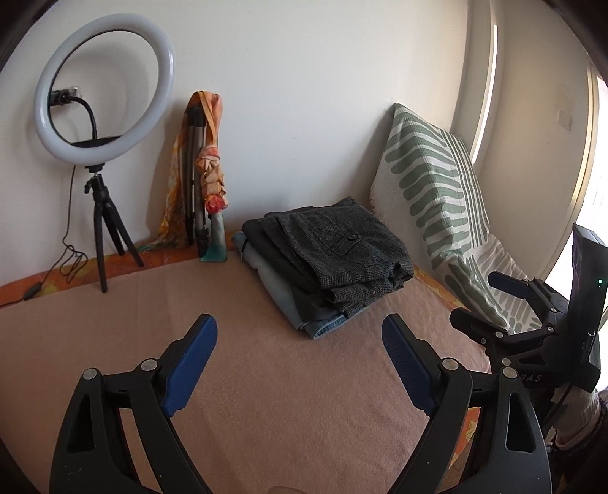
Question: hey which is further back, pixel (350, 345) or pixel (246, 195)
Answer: pixel (246, 195)

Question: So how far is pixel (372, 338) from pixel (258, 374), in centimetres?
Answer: 20.1

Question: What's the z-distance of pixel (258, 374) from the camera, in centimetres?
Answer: 28.3

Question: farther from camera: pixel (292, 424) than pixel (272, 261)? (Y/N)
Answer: N

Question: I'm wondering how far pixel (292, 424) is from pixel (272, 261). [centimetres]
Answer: 26.9

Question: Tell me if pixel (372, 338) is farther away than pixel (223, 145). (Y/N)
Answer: N

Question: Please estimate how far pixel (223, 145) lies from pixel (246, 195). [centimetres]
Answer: 13.7

